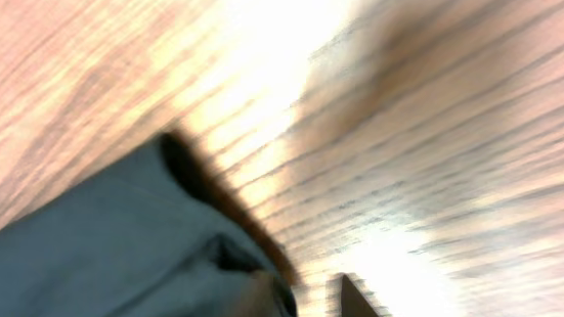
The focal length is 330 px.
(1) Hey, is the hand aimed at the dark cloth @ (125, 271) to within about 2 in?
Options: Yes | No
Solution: No
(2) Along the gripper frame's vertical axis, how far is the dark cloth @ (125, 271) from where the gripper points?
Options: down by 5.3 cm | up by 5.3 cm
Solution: down by 5.3 cm
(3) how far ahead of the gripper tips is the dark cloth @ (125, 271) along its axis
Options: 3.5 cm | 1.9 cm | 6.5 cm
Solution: 6.5 cm
